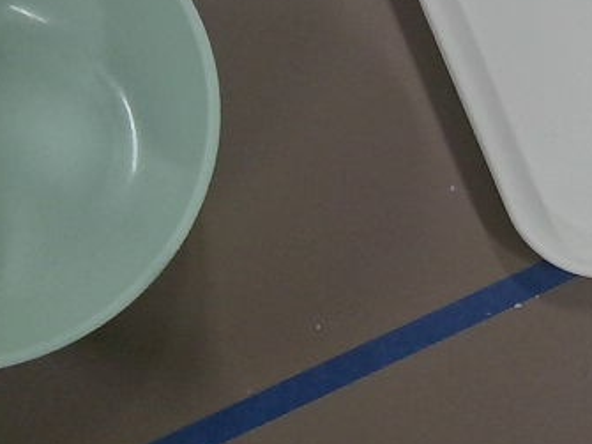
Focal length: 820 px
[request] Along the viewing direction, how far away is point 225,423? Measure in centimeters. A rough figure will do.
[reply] Roughly 27 cm from the viewpoint.
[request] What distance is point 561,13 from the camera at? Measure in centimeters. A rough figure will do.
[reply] About 28 cm from the camera.
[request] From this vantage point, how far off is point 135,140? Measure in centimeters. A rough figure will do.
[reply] Approximately 26 cm.
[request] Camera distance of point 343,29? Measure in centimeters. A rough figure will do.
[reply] Point 343,29 sits about 28 cm away.
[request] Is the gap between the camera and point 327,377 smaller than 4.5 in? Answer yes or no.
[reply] no
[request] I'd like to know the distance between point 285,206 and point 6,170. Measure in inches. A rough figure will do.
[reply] About 3 in, straight-line.
